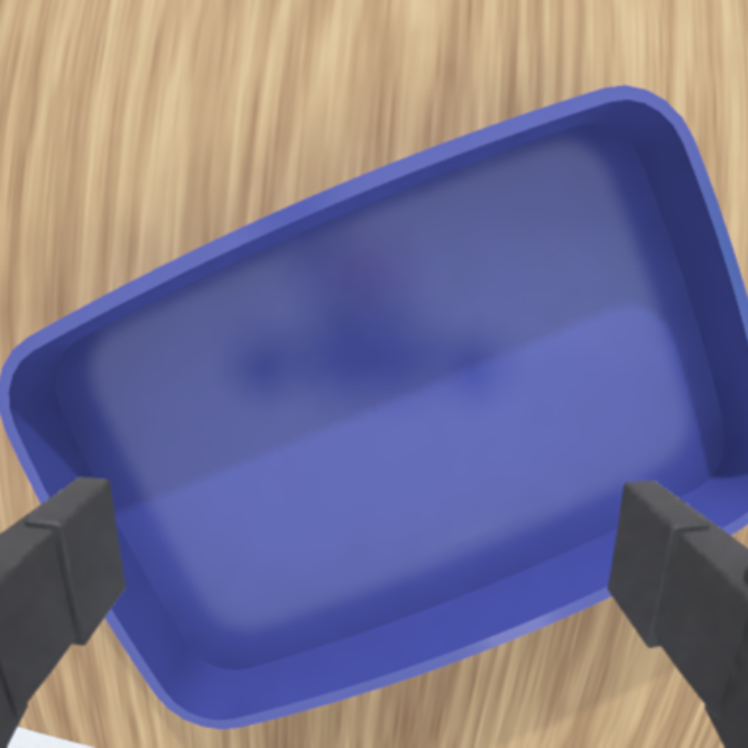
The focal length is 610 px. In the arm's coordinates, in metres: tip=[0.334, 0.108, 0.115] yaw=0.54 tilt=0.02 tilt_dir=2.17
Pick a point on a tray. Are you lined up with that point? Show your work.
Tray: at (407, 407)
Spot straight below the gripper: (367, 423)
Error right in the image ≈ 0.014 m
Error up in the image ≈ 0.007 m
Image right, in the arm's axes = (cos(yaw), sin(yaw)) = (cos(0.54), sin(0.54)) = (0.858, 0.514)
Image up, in the arm's axes = (-sin(yaw), cos(yaw)) = (-0.514, 0.858)
Move = error right × image right + error up × image up = 0.014 × (0.858, 0.514) + 0.007 × (-0.514, 0.858) = (0.008, 0.013) m
New position = tip + move = (0.334, 0.108) + (0.008, 0.013) = (0.342, 0.121) m
Length of the move = √(0.008² + 0.013²) = 0.015 m
Lined up (within 0.02 m)? 0.015 < 0.02, so yes
